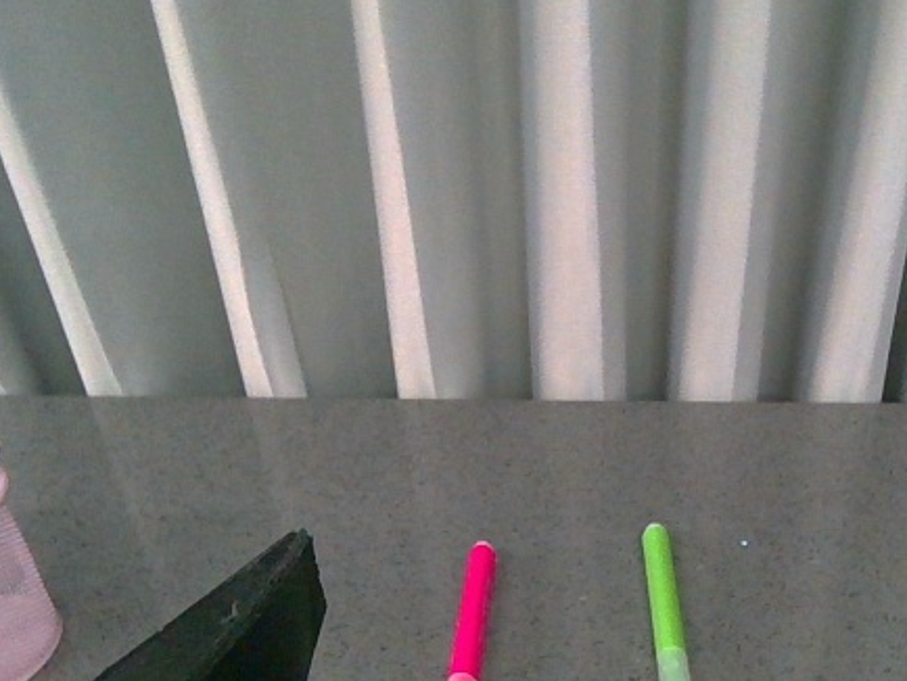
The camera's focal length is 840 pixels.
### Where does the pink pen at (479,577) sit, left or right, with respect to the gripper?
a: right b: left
b: left

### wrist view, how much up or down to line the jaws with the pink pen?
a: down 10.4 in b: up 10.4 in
a: down 10.4 in

